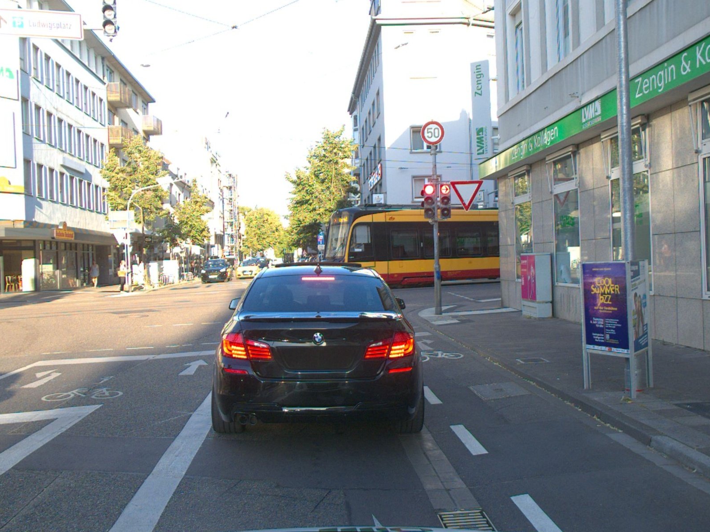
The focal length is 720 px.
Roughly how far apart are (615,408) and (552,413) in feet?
1.89

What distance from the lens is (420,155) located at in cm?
4698

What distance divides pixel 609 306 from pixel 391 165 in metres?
40.2

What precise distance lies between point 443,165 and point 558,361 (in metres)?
38.7

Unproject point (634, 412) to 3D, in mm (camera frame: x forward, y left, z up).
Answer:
(6306, -2434, -1217)

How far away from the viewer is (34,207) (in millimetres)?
37523

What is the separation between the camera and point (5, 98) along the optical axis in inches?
1378

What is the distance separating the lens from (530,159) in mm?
15623

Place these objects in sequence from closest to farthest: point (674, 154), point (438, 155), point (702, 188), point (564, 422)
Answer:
1. point (564, 422)
2. point (702, 188)
3. point (674, 154)
4. point (438, 155)

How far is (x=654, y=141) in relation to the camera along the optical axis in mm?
10769

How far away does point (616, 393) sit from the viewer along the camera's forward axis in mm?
7136

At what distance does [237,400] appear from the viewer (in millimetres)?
5430

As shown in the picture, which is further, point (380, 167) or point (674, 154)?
point (380, 167)

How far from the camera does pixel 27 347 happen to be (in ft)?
43.4

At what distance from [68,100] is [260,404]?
4358cm

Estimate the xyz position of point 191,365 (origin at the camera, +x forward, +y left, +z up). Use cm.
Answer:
(1053, 241, -141)

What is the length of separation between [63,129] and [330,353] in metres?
41.7

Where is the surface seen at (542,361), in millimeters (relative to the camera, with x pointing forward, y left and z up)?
(9402, -2441, -1187)

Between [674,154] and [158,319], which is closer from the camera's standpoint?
[674,154]

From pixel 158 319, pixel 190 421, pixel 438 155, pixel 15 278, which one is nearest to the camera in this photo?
pixel 190 421

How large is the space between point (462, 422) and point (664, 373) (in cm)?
286

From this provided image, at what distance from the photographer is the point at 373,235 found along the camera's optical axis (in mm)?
30533

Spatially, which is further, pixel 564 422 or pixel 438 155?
pixel 438 155
